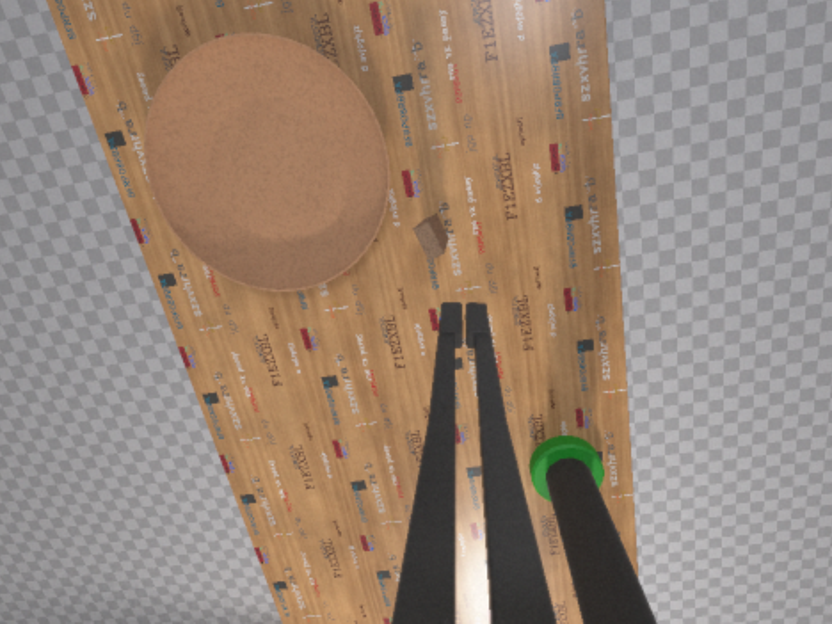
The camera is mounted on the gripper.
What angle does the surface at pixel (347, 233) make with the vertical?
67 degrees
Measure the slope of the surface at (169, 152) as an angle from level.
28 degrees
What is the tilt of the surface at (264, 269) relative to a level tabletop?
27 degrees
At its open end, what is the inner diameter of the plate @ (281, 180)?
10 inches
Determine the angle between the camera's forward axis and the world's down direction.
20 degrees
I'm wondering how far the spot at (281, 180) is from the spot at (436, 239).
8 inches
